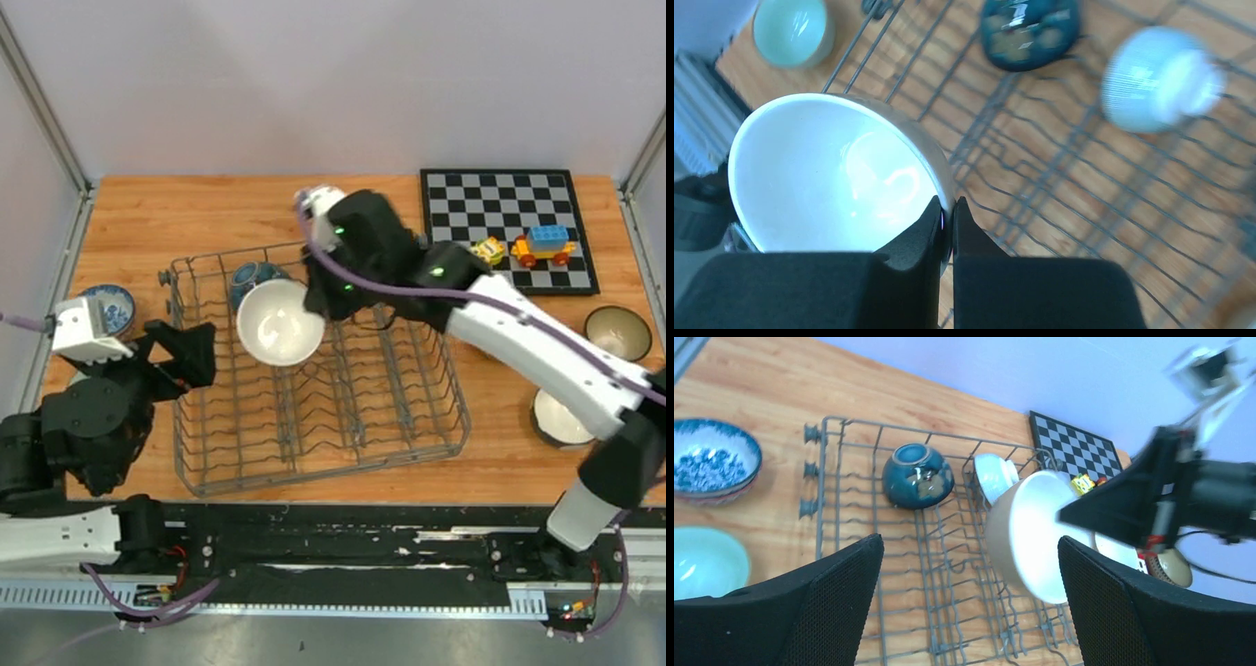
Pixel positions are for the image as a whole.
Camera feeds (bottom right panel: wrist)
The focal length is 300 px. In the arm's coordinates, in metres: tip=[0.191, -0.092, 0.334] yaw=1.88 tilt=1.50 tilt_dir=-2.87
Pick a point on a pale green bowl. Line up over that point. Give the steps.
Pale green bowl: at (705, 559)
Spot straight below the gripper: (865, 644)
Offset right in the picture ≈ -0.198 m
Offset up in the picture ≈ 0.063 m
Picture right, in the arm's axes = (cos(yaw), sin(yaw)) = (cos(1.88), sin(1.88)) = (-0.304, 0.953)
Picture up, in the arm's axes = (-sin(yaw), cos(yaw)) = (-0.953, -0.304)
Move = offset right × picture right + offset up × picture up = -0.198 × (-0.304, 0.953) + 0.063 × (-0.953, -0.304) = (0.000, -0.208) m
New position = tip + move = (0.191, -0.092) + (0.000, -0.208) = (0.191, -0.300) m
Distance to move = √(0.000² + (-0.208)²) = 0.208 m
Lined up already (within 0.02 m)? 0.208 ≥ 0.02, so no
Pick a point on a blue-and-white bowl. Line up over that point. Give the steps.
Blue-and-white bowl: at (712, 467)
Spot straight below the gripper: (865, 644)
Offset right in the picture ≈ -0.253 m
Offset up in the picture ≈ 0.194 m
Picture right, in the arm's axes = (cos(yaw), sin(yaw)) = (cos(1.88), sin(1.88)) = (-0.304, 0.953)
Picture up, in the arm's axes = (-sin(yaw), cos(yaw)) = (-0.953, -0.304)
Move = offset right × picture right + offset up × picture up = -0.253 × (-0.304, 0.953) + 0.194 × (-0.953, -0.304) = (-0.108, -0.300) m
New position = tip + move = (0.191, -0.092) + (-0.108, -0.300) = (0.083, -0.392) m
Distance to move = √((-0.108)² + (-0.300)²) = 0.319 m
Lined up already (within 0.02 m)? 0.319 ≥ 0.02, so no
